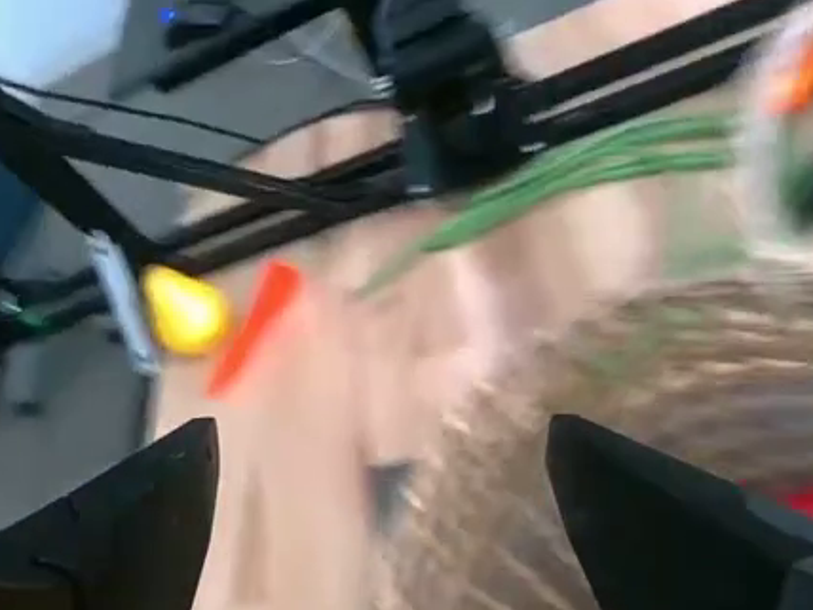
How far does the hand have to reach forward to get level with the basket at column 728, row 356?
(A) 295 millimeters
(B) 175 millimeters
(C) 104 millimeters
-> B
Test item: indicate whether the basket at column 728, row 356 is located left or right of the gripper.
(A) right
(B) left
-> A
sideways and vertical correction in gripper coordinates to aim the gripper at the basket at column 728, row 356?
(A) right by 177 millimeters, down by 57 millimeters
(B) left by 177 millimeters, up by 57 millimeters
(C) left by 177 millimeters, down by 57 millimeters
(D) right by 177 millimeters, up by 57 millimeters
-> A
